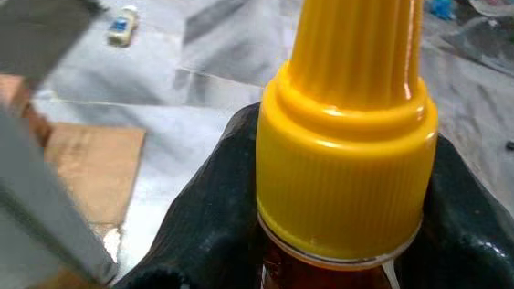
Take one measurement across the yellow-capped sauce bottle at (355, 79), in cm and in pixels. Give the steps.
Real size: about 2.5 cm
Opposite edges: (277, 72), (425, 87)
Apparent size = sqrt((425 - 277)^2 + (87 - 72)^2) = 149 px
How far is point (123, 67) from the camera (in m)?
1.00
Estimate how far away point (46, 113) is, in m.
0.88
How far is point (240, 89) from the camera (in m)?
1.06
